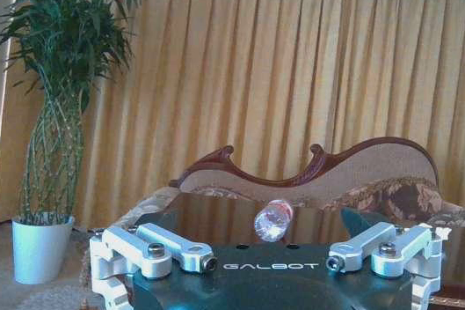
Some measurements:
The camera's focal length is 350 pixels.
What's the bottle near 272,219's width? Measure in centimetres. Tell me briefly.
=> For the bottle near 272,219, the width is 6.1cm.
